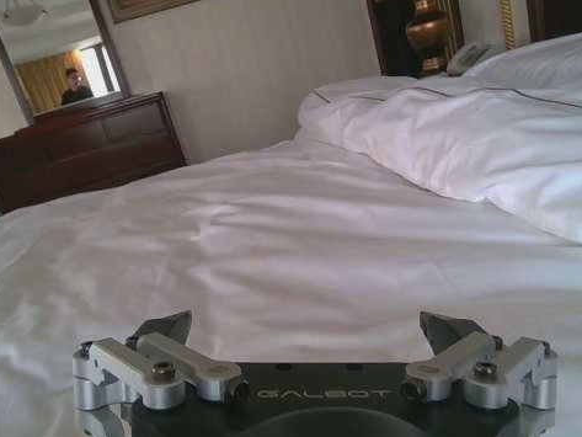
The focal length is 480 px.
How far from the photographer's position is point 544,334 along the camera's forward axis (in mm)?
378

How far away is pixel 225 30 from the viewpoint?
10.916 ft

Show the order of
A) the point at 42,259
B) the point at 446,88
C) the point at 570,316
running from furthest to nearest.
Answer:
the point at 42,259
the point at 446,88
the point at 570,316

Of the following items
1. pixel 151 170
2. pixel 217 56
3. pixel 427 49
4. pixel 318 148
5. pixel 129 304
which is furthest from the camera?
pixel 217 56

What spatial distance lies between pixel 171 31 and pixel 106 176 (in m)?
1.116

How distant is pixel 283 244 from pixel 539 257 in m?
0.316

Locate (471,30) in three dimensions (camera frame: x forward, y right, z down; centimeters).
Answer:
(235.4, 88.9, -92.5)

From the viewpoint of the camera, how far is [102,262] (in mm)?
816

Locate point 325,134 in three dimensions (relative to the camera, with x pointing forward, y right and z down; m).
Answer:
(1.262, 0.091, -0.219)

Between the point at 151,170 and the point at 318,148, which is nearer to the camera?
the point at 318,148

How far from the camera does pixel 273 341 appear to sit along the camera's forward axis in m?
0.477

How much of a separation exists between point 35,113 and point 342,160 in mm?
2855

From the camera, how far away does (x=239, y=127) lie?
138.53 inches

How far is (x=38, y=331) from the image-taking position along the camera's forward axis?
611mm

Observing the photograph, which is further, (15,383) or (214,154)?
(214,154)

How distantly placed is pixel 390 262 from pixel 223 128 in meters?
3.101

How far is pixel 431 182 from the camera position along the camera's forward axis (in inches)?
27.92

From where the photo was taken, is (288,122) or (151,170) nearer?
(151,170)

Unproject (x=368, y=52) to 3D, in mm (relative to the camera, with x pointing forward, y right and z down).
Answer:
(3557, 576, -1231)

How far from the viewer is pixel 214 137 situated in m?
3.502

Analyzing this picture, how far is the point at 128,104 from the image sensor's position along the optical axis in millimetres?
2879

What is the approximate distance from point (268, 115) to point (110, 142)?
1167 millimetres

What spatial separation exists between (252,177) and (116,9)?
265.9 cm
